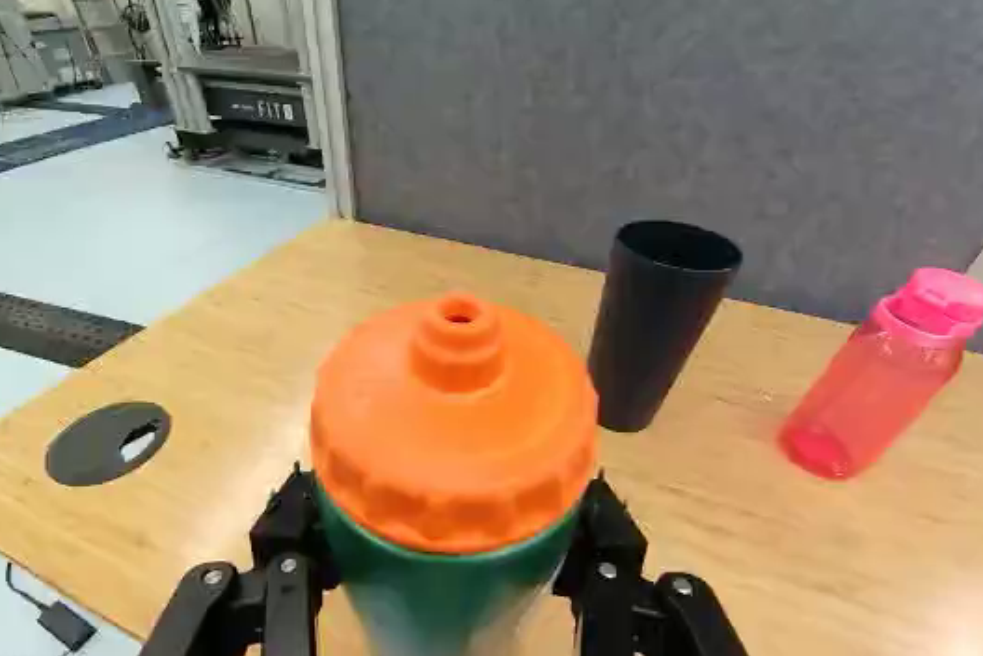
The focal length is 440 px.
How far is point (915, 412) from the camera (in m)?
0.318
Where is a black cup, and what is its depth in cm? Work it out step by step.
Position in the image: (656, 328)
Opposite edges: (602, 300), (693, 347)
Size in the image = √((693 - 602)² + (347 - 300)²) = 102 px
Real size ≈ 7.7 cm
Depth = focal length × real size / size in the image = 440 × 7.7 / 102 = 33.2 cm
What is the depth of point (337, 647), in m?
0.272
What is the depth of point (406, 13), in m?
0.574
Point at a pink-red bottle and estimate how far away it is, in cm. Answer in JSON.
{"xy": [888, 379], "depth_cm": 30.7}
